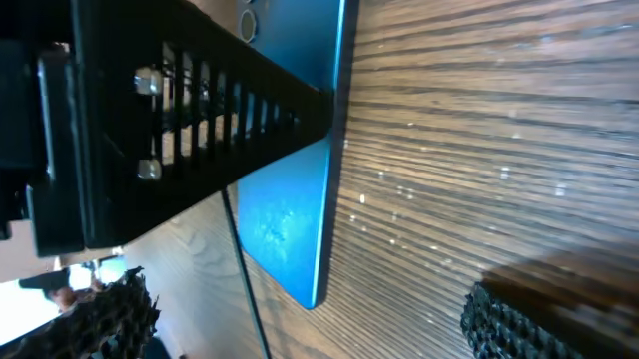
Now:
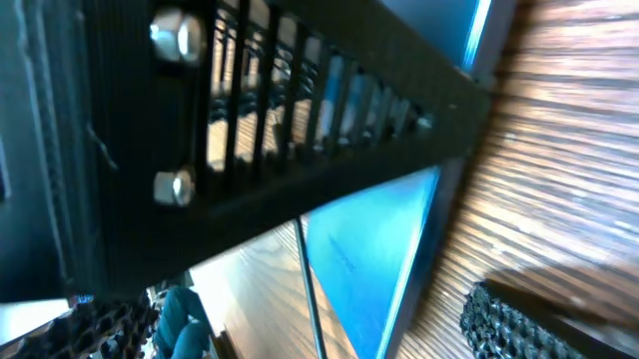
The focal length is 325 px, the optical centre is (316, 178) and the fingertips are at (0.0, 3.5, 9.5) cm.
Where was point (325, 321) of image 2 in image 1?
[263, 311]
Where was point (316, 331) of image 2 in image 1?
[255, 322]
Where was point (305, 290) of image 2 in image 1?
[243, 288]
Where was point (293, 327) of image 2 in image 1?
[240, 327]
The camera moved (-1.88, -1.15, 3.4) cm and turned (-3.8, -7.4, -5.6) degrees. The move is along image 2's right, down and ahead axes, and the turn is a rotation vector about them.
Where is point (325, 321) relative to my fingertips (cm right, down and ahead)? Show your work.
Same point in image 1: (263, 311)
Lens distortion: small
With the camera's turn undone = (263, 311) rotated by (3.8, 7.4, 5.6) degrees = (295, 281)
Parallax in y = 281 − 321 = -40 px
Pixels from centre = 281 − 178 = 103 px
Depth = (focal length × move down − pixels from centre × move ahead) / parallax = (325 × (-1.15) − 103 × 3.4) / (-40) = (-373.75 − 350.2) / (-40) = -723.95 / (-40) = 18.1 cm
Right of the camera = (x − centre x) × depth / focal length = (325 − 316) × 18.1 / 325 = 0.5 cm
Down from the camera = (y − centre y) × depth / focal length = (321 − 178) × 18.1 / 325 = 8.0 cm
From the fingertips = (right, down, depth) − fingertips = (0.5, 8.0, 18.1) − (0.0, 3.5, 9.5) = (0.5, 4.5, 8.6) cm
Between the fingers? no
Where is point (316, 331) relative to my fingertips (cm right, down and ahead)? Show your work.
Same point in image 1: (255, 322)
Lens distortion: small
With the camera's turn undone = (255, 322) rotated by (3.8, 7.4, 5.6) degrees = (287, 290)
Parallax in y = 290 − 331 = -41 px
Pixels from centre = 290 − 178 = 112 px
Depth = (focal length × move down − pixels from centre × move ahead) / parallax = (325 × (-1.15) − 112 × 3.4) / (-41) = (-373.75 − 380.8) / (-41) = -754.55 / (-41) = 18.4 cm
Right of the camera = (x − centre x) × depth / focal length = (316 − 316) × 18.4 / 325 = 0.0 cm
Down from the camera = (y − centre y) × depth / focal length = (331 − 178) × 18.4 / 325 = 8.7 cm
From the fingertips = (right, down, depth) − fingertips = (0.0, 8.7, 18.4) − (0.0, 3.5, 9.5) = (0.0, 5.2, 8.9) cm
Between the fingers? no
